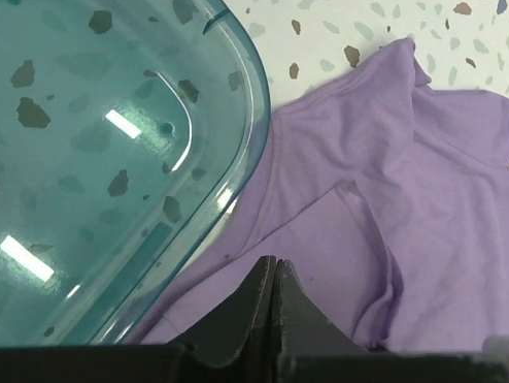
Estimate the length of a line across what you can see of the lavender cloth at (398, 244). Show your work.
Actual span ≈ 24.6 cm
Opposite edges: (385, 344), (423, 72)
Span in the image = √((423 − 385)² + (344 − 72)²) = 275 px
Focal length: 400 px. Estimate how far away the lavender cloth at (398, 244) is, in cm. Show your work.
Distance = focal length × actual span / span in the image = 400 × 24.6 / 275 = 35.8 cm
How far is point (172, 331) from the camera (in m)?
0.293
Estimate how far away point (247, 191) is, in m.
0.321
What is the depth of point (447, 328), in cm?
38.8
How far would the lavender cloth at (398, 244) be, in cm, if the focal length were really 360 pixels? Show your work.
Distance = focal length × actual span / span in the image = 360 × 24.6 / 275 = 32.2 cm
